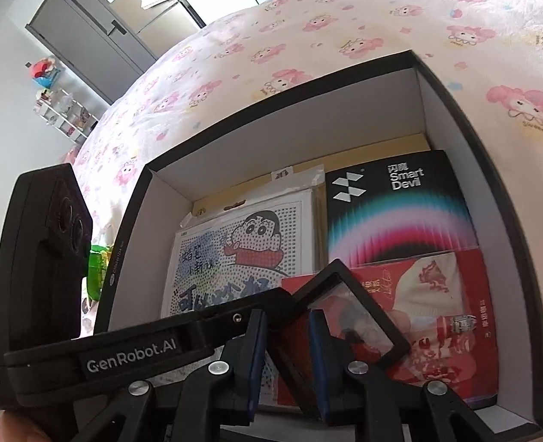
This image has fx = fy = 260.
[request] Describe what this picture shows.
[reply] A black gripper reaches into an open black-rimmed box holding several flat packets, with the box resting on a pale fabric covered in pink cartoon prints.
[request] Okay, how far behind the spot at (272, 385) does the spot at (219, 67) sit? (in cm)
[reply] 41.3 centimetres
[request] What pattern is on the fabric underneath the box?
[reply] It has pink cartoon-like figures scattered over a pale background.
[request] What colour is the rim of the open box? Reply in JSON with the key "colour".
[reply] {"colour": "black"}
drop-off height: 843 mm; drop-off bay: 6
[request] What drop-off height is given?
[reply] The drop-off height is 843 mm.
